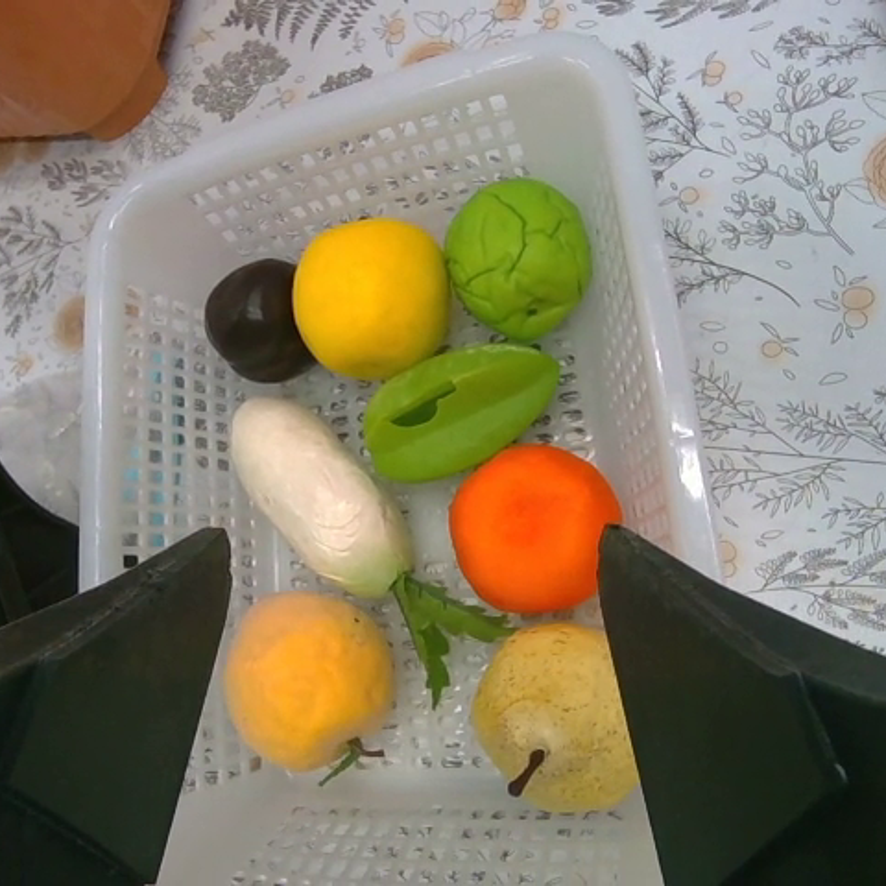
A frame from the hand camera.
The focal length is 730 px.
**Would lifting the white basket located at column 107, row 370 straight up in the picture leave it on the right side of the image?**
no

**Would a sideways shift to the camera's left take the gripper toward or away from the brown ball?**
toward

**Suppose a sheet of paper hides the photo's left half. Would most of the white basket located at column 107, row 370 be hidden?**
yes

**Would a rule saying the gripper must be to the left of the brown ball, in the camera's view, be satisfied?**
no

